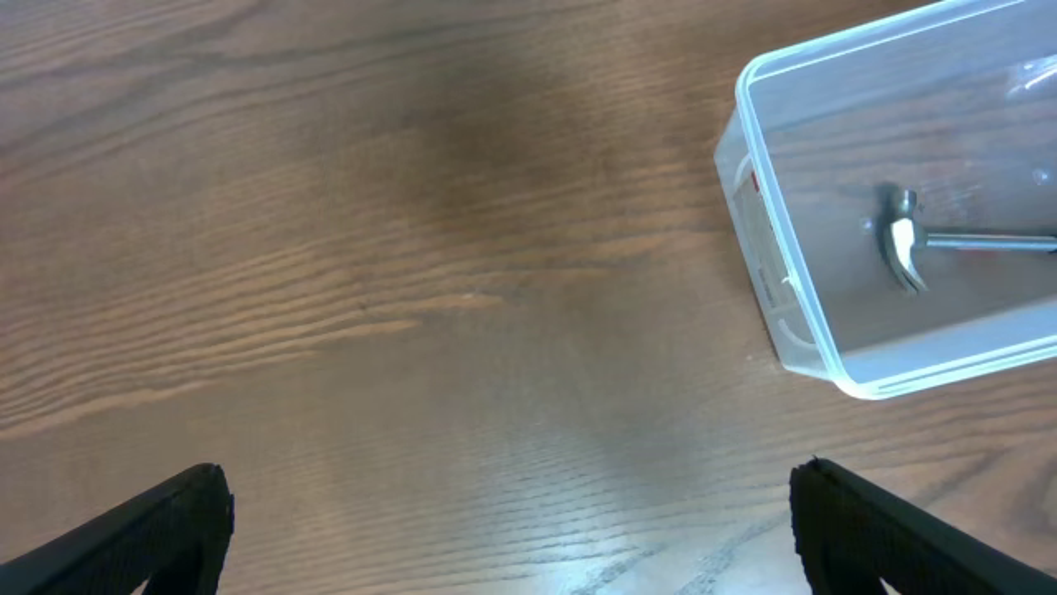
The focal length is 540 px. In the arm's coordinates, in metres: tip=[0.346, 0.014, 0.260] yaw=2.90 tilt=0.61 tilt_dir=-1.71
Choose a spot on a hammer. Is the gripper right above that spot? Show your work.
Hammer: at (904, 237)
Spot straight below the gripper: (554, 409)
Gap right in the picture: about 0.234 m
Gap up in the picture: about 0.116 m
Picture right, in the arm's axes = (cos(yaw), sin(yaw)) = (cos(2.90), sin(2.90)) = (-0.971, 0.239)
Picture up, in the arm's axes = (-sin(yaw), cos(yaw)) = (-0.239, -0.971)
Move = gap right * picture right + gap up * picture up = 0.234 * (-0.971, 0.239) + 0.116 * (-0.239, -0.971) = (-0.255, -0.057) m
Goal = tip + move = (0.346, 0.014) + (-0.255, -0.057) = (0.091, -0.043) m
Distance to move = sqrt((-0.255)^2 + (-0.057)^2) = 0.261 m
Lined up (within 0.02 m)? 0.261 >= 0.02, so no
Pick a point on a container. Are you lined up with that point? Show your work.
Container: at (909, 101)
Spot straight below the gripper: (554, 409)
Gap right in the picture: about 0.247 m
Gap up in the picture: about 0.214 m
Picture right, in the arm's axes = (cos(yaw), sin(yaw)) = (cos(2.90), sin(2.90)) = (-0.971, 0.239)
Picture up, in the arm's axes = (-sin(yaw), cos(yaw)) = (-0.239, -0.971)
Move = gap right * picture right + gap up * picture up = 0.247 * (-0.971, 0.239) + 0.214 * (-0.239, -0.971) = (-0.291, -0.149) m
Goal = tip + move = (0.346, 0.014) + (-0.291, -0.149) = (0.055, -0.135) m
Distance to move = sqrt((-0.291)^2 + (-0.149)^2) = 0.327 m
Lined up (within 0.02 m)? 0.327 >= 0.02, so no
